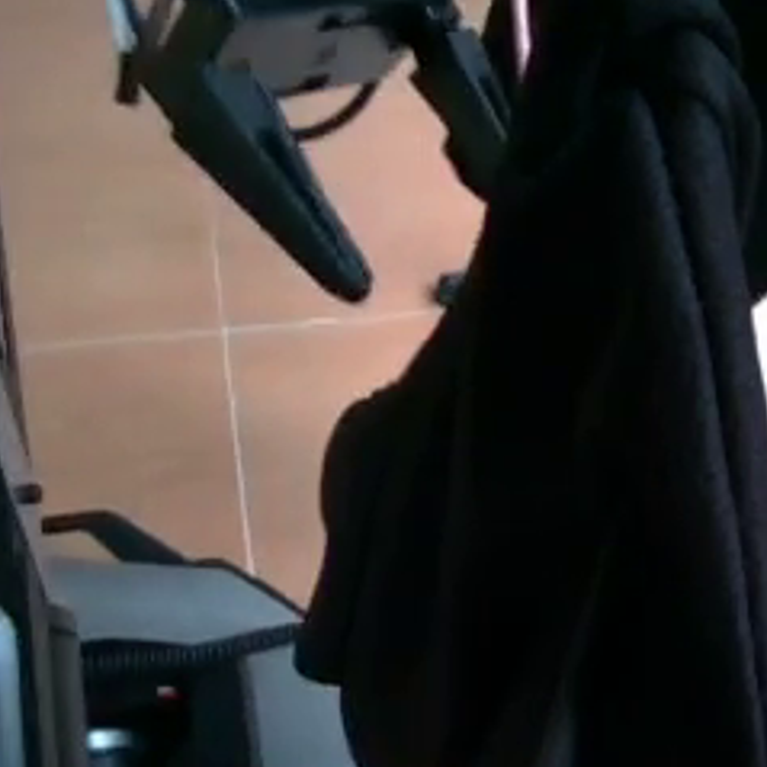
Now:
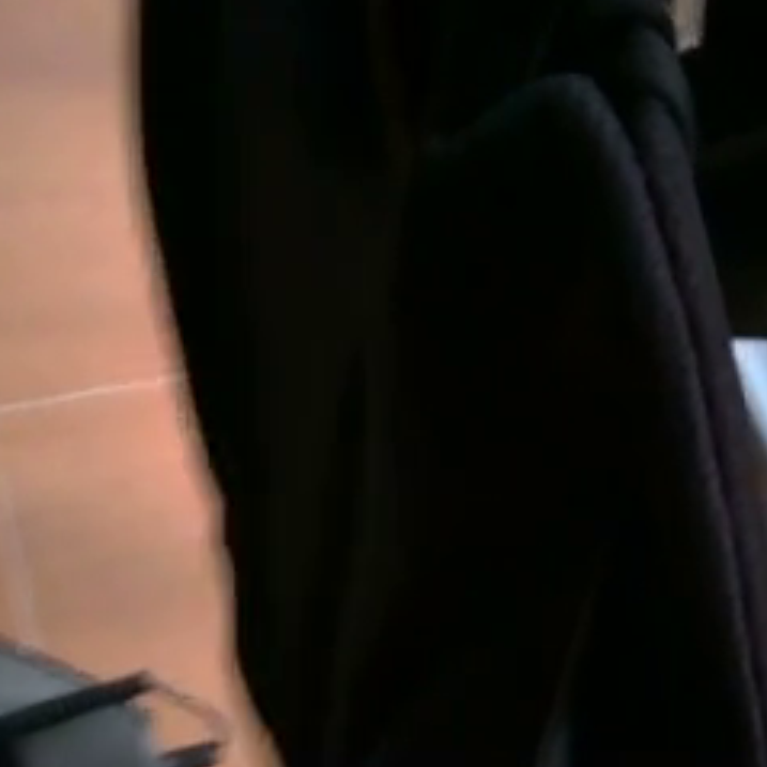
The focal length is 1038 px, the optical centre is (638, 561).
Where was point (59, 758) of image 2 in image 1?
[273, 680]
